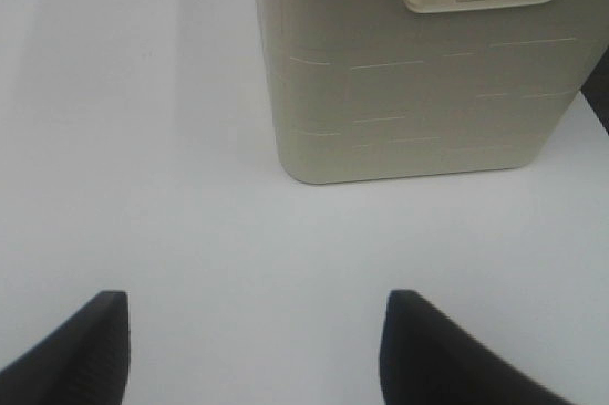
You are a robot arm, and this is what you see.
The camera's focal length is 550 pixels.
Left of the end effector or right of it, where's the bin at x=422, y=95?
Right.

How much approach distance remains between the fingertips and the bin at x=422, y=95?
254 mm.

